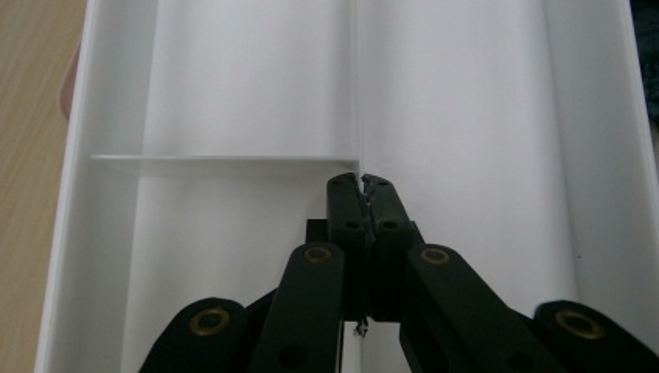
Operator: Work out how far the point at (22,154) is from the camera's viewpoint.
Robot: approximately 13.4 inches
Operator: Judging from the image, how far is the point at (67,67) from the point at (320,272)?
Robot: approximately 16.3 inches
Operator: How far does the camera sit from the point at (448,266)?
Robot: approximately 2.8 inches
Operator: Checking: how far is the point at (47,221) from my camera right now?
Robot: approximately 13.0 inches
